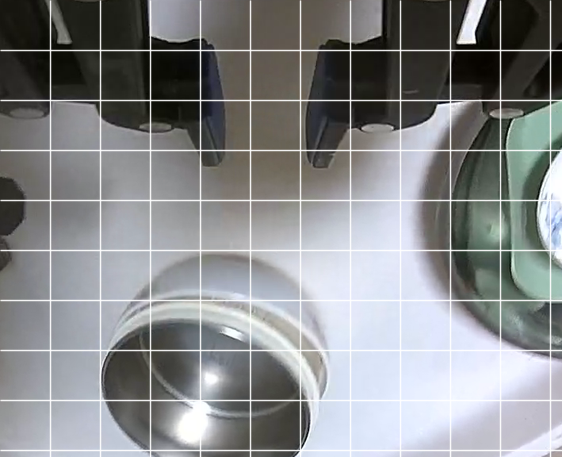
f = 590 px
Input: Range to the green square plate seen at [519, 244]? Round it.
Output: 31 cm
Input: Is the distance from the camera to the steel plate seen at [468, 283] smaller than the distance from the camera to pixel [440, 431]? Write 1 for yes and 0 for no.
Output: 1
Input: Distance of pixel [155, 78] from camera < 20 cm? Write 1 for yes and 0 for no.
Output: 1
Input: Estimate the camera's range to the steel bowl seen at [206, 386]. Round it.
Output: 36 cm
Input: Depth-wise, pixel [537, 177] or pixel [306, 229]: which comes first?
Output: Pixel [537, 177]
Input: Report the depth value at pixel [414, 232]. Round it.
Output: 33 cm
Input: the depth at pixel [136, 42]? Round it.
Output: 8 cm
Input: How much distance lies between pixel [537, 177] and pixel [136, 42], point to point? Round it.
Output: 26 cm
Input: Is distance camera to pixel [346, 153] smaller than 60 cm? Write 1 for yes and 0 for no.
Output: 1
